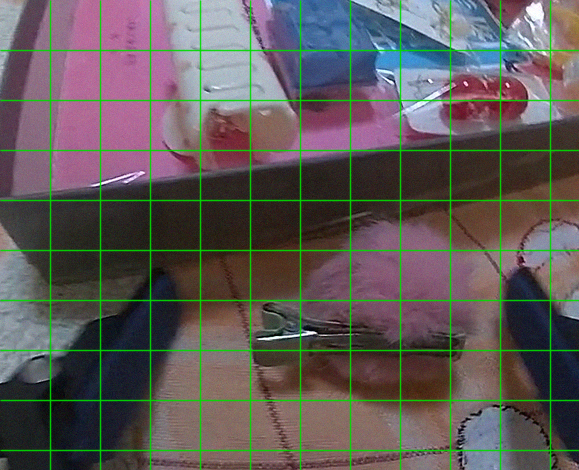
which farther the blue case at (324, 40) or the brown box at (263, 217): blue case
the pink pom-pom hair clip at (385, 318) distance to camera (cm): 9.5
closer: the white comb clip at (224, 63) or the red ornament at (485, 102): white comb clip
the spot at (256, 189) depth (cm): 10.9
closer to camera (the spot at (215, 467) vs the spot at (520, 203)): spot at (215, 467)
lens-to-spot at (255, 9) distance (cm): 19.8
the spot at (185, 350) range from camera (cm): 11.5
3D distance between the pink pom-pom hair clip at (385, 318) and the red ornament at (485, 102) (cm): 9.9
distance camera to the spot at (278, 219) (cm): 12.3
